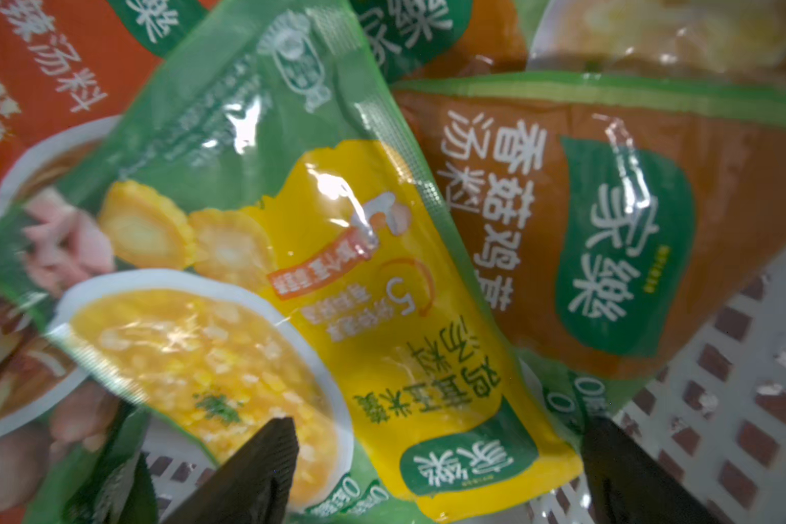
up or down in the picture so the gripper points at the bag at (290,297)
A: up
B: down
A
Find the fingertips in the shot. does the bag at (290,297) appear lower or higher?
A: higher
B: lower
A
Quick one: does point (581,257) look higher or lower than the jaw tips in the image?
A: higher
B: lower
A
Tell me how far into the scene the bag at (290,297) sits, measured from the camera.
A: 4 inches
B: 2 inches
A
